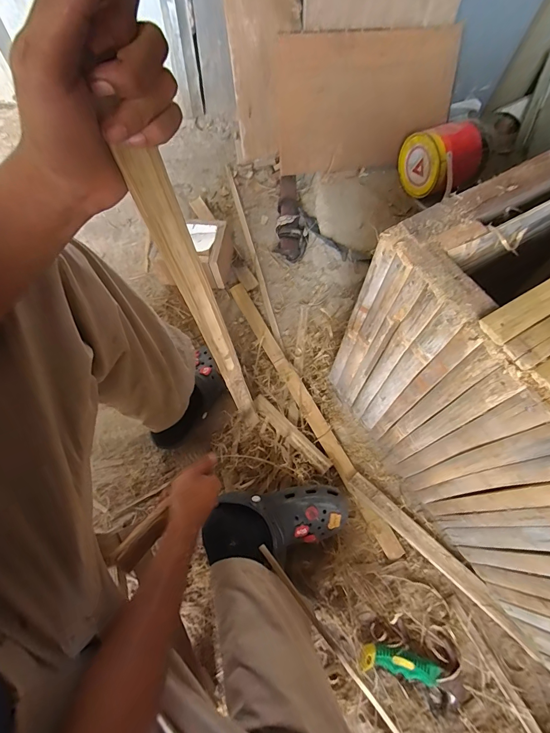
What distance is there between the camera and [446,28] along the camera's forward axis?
871 millimetres

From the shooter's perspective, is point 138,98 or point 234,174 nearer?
point 138,98

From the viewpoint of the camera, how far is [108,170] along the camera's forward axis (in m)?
0.221

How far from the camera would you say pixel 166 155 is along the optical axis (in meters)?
1.042

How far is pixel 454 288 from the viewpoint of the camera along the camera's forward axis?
1.217 ft

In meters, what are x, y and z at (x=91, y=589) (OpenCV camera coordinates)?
(-0.193, 0.234, 0.373)

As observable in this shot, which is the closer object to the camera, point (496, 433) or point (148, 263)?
point (496, 433)

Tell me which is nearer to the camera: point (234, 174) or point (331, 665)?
point (331, 665)

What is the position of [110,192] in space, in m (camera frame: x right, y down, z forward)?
(-0.110, -0.116, 0.236)

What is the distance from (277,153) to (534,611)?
117.3cm

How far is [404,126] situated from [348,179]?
20.6 centimetres

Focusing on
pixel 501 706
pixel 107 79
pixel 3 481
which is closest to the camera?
pixel 107 79

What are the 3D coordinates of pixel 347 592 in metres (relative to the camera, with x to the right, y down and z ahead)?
(0.128, 0.399, 0.626)

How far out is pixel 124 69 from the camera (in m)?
0.188

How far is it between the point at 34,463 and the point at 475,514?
0.569 m

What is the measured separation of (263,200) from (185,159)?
0.273 m

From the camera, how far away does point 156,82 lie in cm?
20.5

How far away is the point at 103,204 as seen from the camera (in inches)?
9.59

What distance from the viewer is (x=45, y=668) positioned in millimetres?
334

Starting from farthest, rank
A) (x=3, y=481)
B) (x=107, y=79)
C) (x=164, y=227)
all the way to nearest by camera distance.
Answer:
(x=3, y=481)
(x=164, y=227)
(x=107, y=79)

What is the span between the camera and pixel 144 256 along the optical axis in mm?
925

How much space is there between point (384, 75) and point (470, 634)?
1.241 meters

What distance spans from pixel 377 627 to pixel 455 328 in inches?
20.83
